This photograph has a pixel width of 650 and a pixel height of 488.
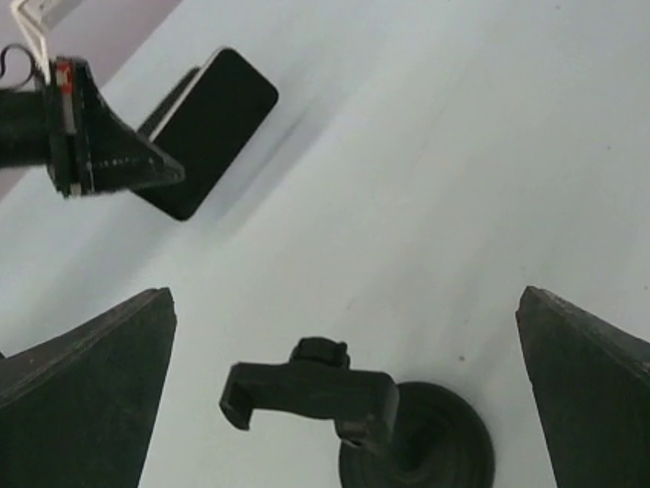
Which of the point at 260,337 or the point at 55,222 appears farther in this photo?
the point at 55,222

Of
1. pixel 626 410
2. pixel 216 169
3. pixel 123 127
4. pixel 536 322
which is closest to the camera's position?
pixel 626 410

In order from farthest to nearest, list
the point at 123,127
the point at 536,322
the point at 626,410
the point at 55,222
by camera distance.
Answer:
1. the point at 55,222
2. the point at 123,127
3. the point at 536,322
4. the point at 626,410

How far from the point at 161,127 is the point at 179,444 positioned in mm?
295

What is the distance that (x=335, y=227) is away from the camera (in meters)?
0.552

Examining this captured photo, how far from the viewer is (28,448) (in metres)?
0.086

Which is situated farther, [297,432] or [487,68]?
[487,68]

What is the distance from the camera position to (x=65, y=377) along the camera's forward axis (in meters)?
0.097

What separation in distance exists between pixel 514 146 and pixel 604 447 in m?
0.458

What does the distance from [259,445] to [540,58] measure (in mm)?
430

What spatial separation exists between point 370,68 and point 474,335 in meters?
0.313

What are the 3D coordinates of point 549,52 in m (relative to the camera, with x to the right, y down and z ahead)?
(0.213, -0.181, 0.553)

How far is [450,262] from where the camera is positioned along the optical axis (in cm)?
49.6

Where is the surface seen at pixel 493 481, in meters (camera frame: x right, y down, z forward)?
(0.117, 0.164, 0.411)

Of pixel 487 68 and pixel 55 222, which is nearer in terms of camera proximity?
pixel 487 68

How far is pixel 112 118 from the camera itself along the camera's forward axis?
1.522 feet

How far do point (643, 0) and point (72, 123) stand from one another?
511 millimetres

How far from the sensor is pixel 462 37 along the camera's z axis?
0.599m

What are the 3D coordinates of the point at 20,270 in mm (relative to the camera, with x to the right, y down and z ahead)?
(-340, 29, 680)

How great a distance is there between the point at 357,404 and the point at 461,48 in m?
0.448

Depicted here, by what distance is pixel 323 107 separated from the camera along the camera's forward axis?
62.5 cm

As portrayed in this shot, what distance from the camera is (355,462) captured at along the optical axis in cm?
44.2

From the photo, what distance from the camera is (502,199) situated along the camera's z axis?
504 mm
